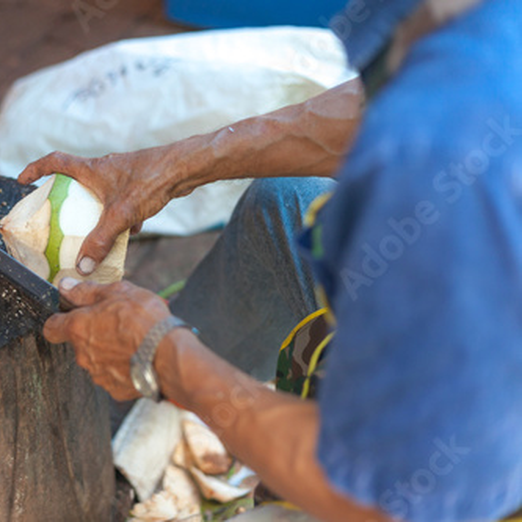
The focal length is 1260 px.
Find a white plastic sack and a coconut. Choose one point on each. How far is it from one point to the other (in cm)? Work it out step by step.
White plastic sack: pixel (160, 102), depth ~ 187.1 cm
Coconut: pixel (60, 232), depth ~ 124.6 cm
Offset across the image ~ 23.7 cm
Depth offset = 187.1 - 124.6 = 62.5 cm
Total distance = sqrt(offset across the image**2 + depth offset**2) = sqrt(23.7**2 + 62.5**2) = 66.8 cm
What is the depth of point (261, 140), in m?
1.333
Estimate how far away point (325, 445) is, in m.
0.929
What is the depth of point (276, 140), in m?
1.330
